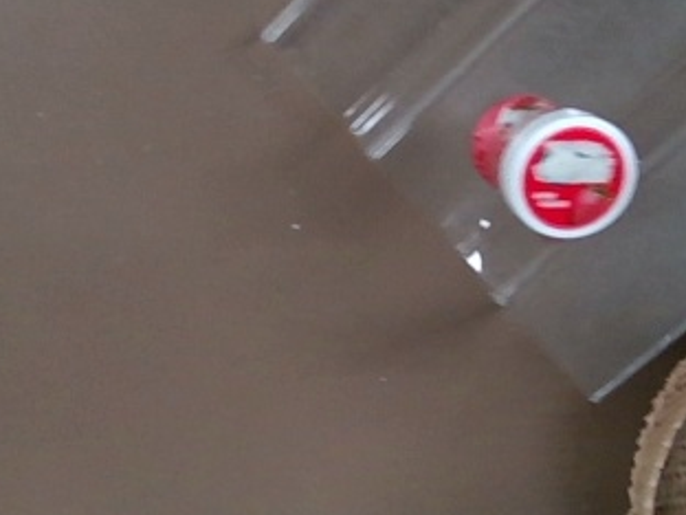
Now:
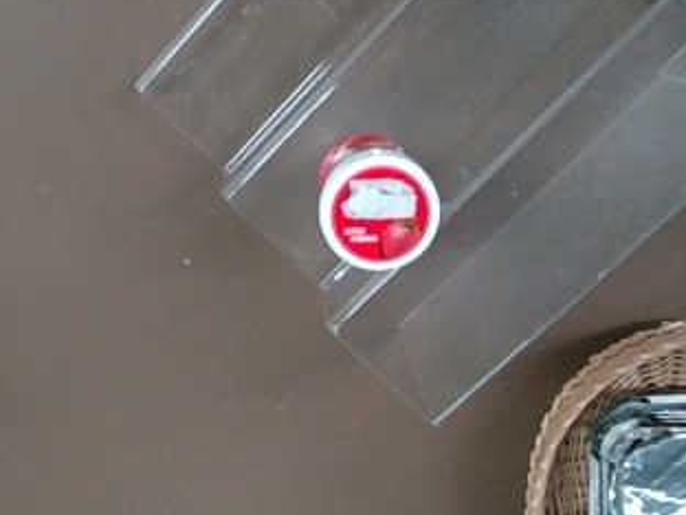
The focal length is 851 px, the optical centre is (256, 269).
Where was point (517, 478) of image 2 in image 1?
[621, 456]
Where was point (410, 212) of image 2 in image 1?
[605, 176]
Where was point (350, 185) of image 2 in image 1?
[545, 147]
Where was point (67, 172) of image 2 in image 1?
[174, 129]
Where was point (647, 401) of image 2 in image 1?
out of view
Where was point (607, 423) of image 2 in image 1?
out of view
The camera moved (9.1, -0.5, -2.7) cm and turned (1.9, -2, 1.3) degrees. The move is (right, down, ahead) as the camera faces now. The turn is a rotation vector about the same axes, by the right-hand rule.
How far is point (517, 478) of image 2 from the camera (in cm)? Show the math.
Match in image 1: (621, 456)
Lens distortion: small
With the camera's turn undone = (621, 456) rotated by (-1.9, 2, -1.3) degrees = (664, 480)
Parallax in x = 664 - 517 = 147 px
Pixels from centre = 664 - 256 = 408 px
Depth = (focal length * move right - pixels from centre * move ahead) / parallax = (851 * 9.1 - 408 * (-2.7)) / 147 = (7744.1 - (-1101.6)) / 147 = 8845.7 / 147 = 60.2 cm
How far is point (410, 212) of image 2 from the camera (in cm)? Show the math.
Match in image 1: (605, 176)
Lens distortion: small
With the camera's turn undone = (605, 176) rotated by (-1.9, 2, -1.3) degrees = (637, 195)
Parallax in x = 637 - 410 = 227 px
Pixels from centre = 637 - 256 = 381 px
Depth = (focal length * move right - pixels from centre * move ahead) / parallax = (851 * 9.1 - 381 * (-2.7)) / 227 = (7744.1 - (-1028.7)) / 227 = 8772.8 / 227 = 38.6 cm
